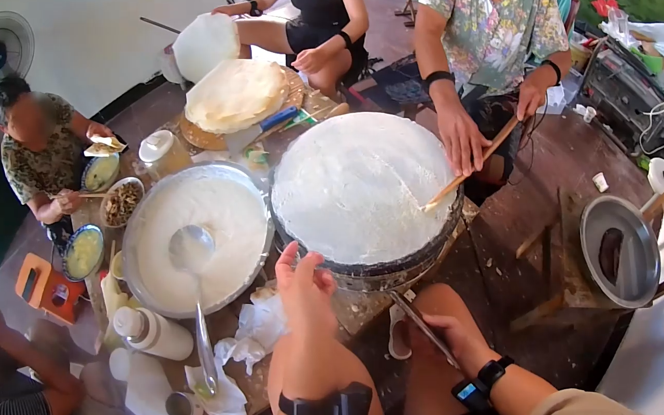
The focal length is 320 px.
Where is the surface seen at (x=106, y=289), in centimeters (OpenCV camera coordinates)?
(-57.3, 21.5, 64.3)

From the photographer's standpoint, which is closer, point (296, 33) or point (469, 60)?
point (469, 60)

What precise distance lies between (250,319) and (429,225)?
1.324 feet

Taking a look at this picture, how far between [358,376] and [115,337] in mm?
556

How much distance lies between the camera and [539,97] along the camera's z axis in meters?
0.589

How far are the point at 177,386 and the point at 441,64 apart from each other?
0.940 metres

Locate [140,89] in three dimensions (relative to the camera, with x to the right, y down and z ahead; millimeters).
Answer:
(-1483, -889, 2007)

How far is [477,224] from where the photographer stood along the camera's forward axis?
3.942ft

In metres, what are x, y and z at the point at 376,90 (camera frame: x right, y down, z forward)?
(0.145, -0.377, 0.977)

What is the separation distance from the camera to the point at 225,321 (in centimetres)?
64.5

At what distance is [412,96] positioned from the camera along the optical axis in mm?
983

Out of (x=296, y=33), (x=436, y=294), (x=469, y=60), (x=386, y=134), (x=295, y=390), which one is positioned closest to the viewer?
(x=295, y=390)

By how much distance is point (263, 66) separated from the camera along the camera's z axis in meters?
1.009

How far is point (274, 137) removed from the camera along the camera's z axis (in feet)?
2.943

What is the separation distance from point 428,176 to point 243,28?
1.328m

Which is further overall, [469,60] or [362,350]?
[362,350]

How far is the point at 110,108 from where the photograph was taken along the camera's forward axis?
200.4cm

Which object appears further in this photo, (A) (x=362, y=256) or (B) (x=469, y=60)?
(B) (x=469, y=60)

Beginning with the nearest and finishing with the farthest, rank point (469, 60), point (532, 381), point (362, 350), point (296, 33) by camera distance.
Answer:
point (532, 381)
point (469, 60)
point (362, 350)
point (296, 33)

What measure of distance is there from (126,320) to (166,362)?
0.193 meters

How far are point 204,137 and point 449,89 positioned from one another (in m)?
0.732

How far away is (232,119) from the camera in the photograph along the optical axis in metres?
0.902

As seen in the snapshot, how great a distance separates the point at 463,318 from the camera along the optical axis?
1.690ft
